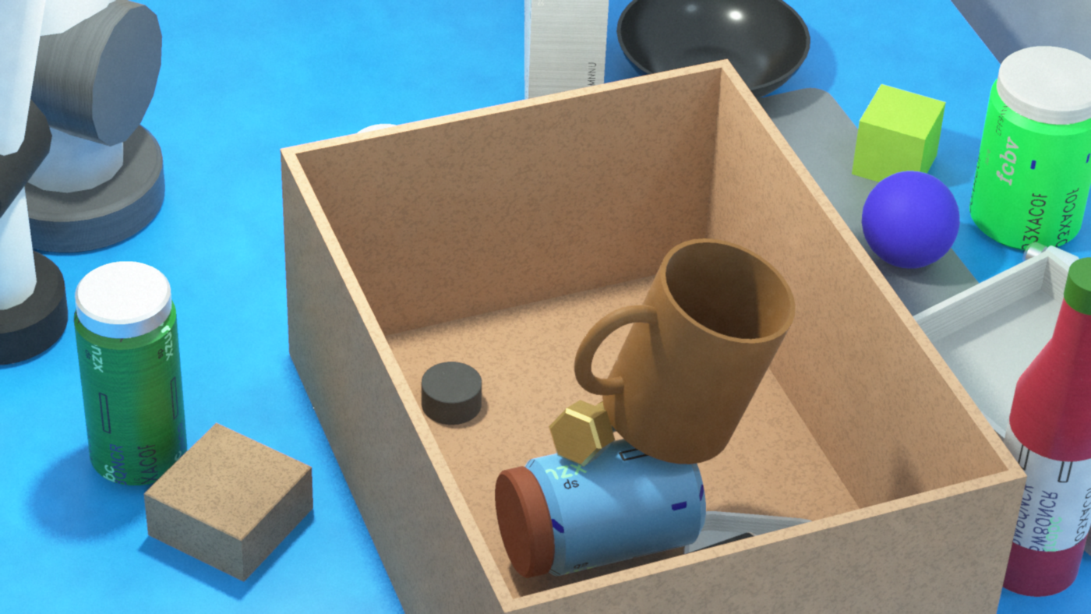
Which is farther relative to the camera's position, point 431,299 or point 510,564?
point 431,299

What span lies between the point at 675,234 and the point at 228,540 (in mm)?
397

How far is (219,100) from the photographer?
1.89 metres

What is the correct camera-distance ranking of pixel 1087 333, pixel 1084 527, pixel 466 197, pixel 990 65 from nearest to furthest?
pixel 1087 333
pixel 1084 527
pixel 466 197
pixel 990 65

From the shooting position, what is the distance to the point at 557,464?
1499 mm

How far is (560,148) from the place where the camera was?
1.65 metres

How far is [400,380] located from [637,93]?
12.37 inches

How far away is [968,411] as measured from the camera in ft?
4.67

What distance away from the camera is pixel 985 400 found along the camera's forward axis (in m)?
1.67

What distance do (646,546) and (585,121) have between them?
0.963ft

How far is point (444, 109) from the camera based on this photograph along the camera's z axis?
6.215ft

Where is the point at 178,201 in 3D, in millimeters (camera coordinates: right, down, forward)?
(-258, -74, 1804)

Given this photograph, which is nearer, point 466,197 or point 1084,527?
point 1084,527

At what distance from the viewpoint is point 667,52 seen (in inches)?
76.71

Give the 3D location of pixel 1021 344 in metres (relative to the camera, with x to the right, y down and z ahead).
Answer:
(0.317, 0.025, 1.715)

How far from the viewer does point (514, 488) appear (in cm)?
148.9

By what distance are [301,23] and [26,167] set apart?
0.41 meters
